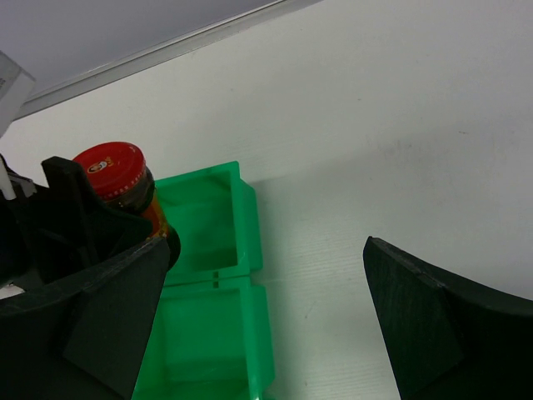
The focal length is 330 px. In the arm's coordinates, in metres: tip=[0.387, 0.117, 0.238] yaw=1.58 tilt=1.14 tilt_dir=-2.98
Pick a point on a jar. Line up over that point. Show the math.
Jar: pixel (119, 175)
Spot straight below the gripper: (334, 268)
Offset right in the image ≈ -0.137 m
Offset up in the image ≈ 0.064 m
Image right, in the arm's axes = (cos(yaw), sin(yaw)) = (cos(1.58), sin(1.58)) = (-0.009, 1.000)
Image up, in the arm's axes = (-sin(yaw), cos(yaw)) = (-1.000, -0.009)
Move = offset right × image right + offset up × image up = -0.137 × (-0.009, 1.000) + 0.064 × (-1.000, -0.009) = (-0.063, -0.138) m
New position = tip + move = (0.387, 0.117) + (-0.063, -0.138) = (0.324, -0.021) m
Distance to move = √((-0.063)² + (-0.138)²) = 0.152 m
Lined up before the move (within 0.02 m)? 0.152 ≥ 0.02, so no
